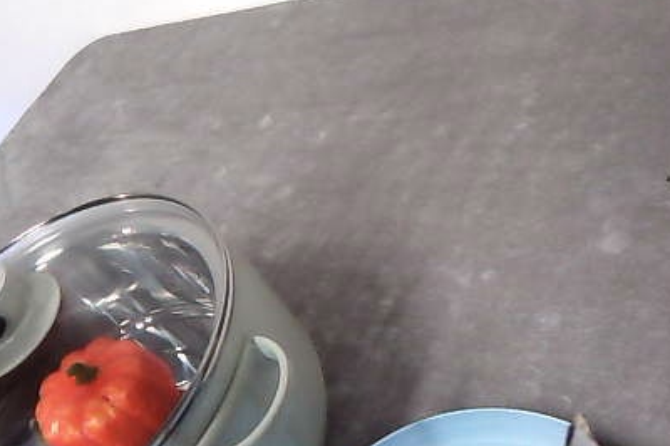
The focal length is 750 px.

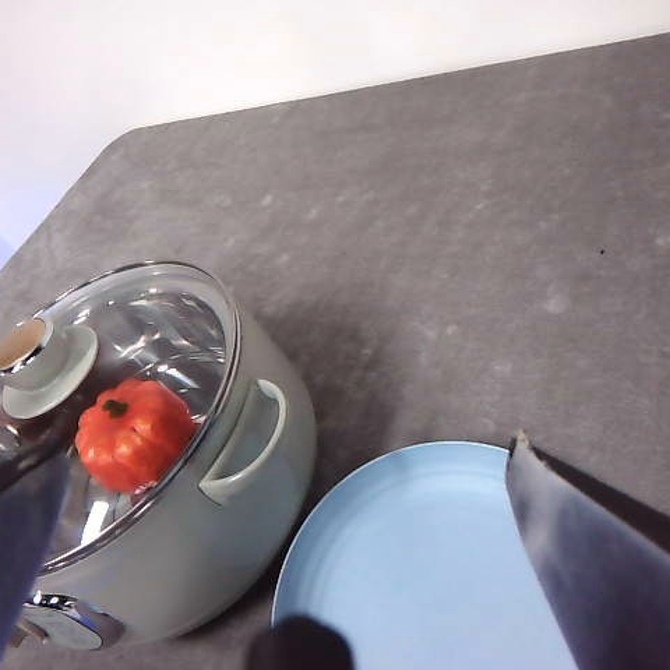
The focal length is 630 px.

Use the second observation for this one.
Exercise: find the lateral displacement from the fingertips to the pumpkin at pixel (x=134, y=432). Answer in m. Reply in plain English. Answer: Measured left/right from the fingertips, the pumpkin at pixel (x=134, y=432) sits 0.103 metres to the left.
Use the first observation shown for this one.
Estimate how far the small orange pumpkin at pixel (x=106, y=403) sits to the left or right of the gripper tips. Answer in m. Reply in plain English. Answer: The arm's lateral step to align the jaws with the small orange pumpkin at pixel (x=106, y=403) is 0.107 metres to the left.
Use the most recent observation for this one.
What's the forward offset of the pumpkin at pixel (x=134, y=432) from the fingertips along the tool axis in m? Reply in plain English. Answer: Measured along the approach axis, the fingertips are short of the pumpkin at pixel (x=134, y=432) by 0.251 metres.
